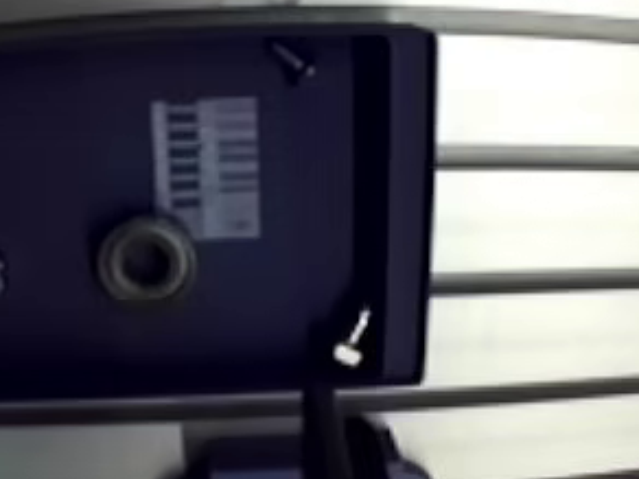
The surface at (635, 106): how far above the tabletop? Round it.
0 inches

